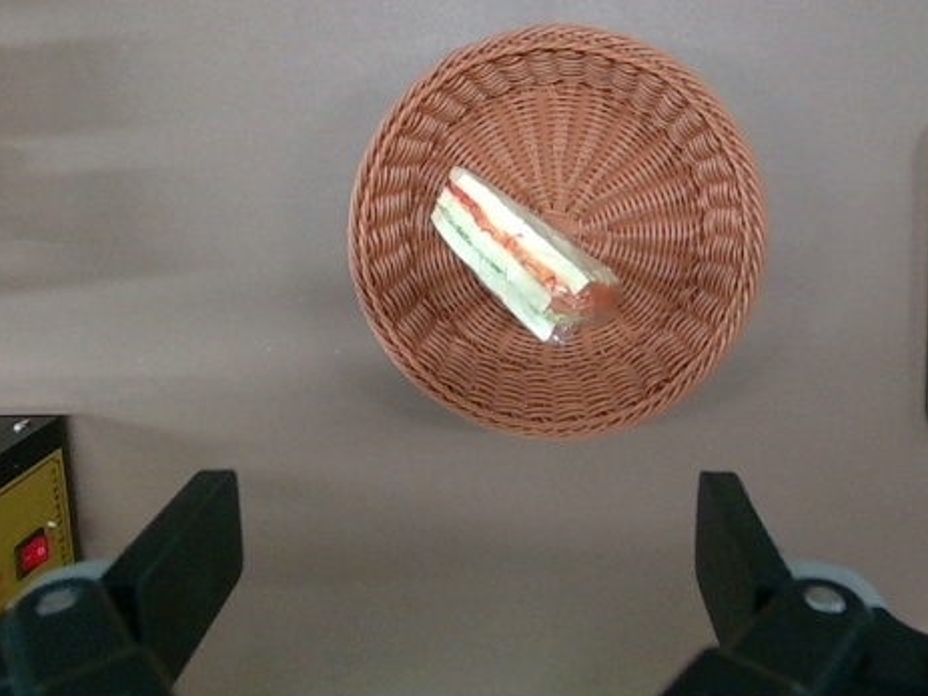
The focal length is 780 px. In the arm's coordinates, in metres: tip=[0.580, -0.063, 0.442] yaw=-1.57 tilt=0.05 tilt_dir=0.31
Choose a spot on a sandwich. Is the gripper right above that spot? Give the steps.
Sandwich: at (524, 259)
Spot straight below the gripper: (519, 255)
Offset right in the image ≈ 0.003 m
Offset up in the image ≈ -0.002 m
Image right, in the arm's axes = (cos(yaw), sin(yaw)) = (cos(-1.57), sin(-1.57)) = (0.001, -1.000)
Image up, in the arm's axes = (-sin(yaw), cos(yaw)) = (1.000, 0.001)
Move = offset right × image right + offset up × image up = 0.003 × (0.001, -1.000) + (-0.002) × (1.000, 0.001) = (-0.002, -0.003) m
New position = tip + move = (0.580, -0.063) + (-0.002, -0.003) = (0.578, -0.066) m
Distance to move = √((-0.002)² + (-0.003)²) = 0.004 m
Lined up (within 0.02 m)? 0.004 < 0.02, so yes
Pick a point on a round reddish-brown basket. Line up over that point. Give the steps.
Round reddish-brown basket: at (686, 143)
Spot straight below the gripper: (519, 255)
Offset right in the image ≈ 0.121 m
Offset up in the image ≈ 0.071 m
Image right, in the arm's axes = (cos(yaw), sin(yaw)) = (cos(-1.57), sin(-1.57)) = (0.001, -1.000)
Image up, in the arm's axes = (-sin(yaw), cos(yaw)) = (1.000, 0.001)
Move = offset right × image right + offset up × image up = 0.121 × (0.001, -1.000) + 0.071 × (1.000, 0.001) = (0.071, -0.121) m
New position = tip + move = (0.580, -0.063) + (0.071, -0.121) = (0.651, -0.184) m
Distance to move = √(0.071² + (-0.121)²) = 0.140 m
Lined up before moving (within 0.02 m)? 0.140 ≥ 0.02, so no
